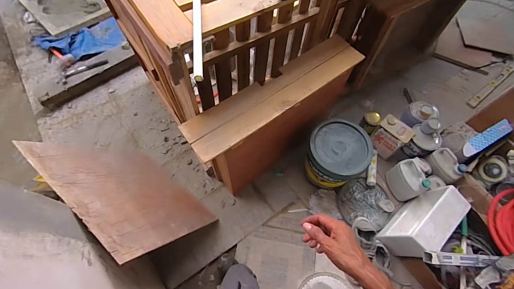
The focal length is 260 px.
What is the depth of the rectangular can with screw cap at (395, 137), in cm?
149.1
